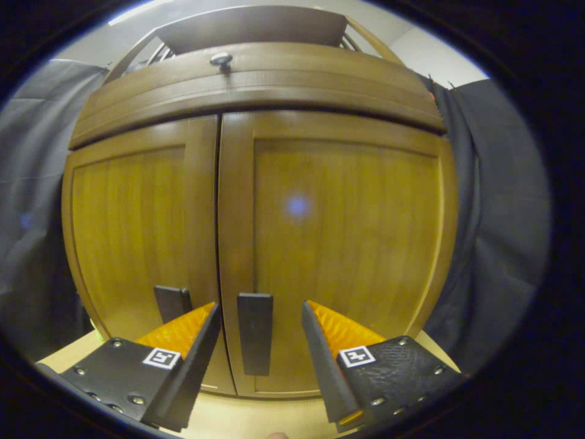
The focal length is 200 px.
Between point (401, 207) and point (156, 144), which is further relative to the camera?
point (401, 207)

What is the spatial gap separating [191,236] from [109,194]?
0.115 m

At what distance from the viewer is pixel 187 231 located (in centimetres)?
15.4

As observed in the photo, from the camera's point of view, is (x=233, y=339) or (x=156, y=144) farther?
(x=233, y=339)

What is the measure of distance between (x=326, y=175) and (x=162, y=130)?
0.533ft

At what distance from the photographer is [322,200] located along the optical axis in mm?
168

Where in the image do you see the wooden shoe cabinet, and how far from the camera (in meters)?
[259,79], 0.151 meters

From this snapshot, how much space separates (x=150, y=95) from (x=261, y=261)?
0.827 ft

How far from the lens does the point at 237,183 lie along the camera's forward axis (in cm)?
15.7

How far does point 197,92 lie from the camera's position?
0.147 meters

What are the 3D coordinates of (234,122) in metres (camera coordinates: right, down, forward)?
(-0.048, -0.099, 0.150)

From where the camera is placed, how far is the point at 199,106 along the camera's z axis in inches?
5.84

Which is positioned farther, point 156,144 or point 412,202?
point 412,202

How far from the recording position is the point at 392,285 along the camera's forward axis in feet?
0.611

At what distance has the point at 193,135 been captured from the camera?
0.144m

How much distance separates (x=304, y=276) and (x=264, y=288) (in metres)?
0.040

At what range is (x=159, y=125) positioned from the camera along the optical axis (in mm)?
139

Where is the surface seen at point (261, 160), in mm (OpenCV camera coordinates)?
(-25, -57, 158)
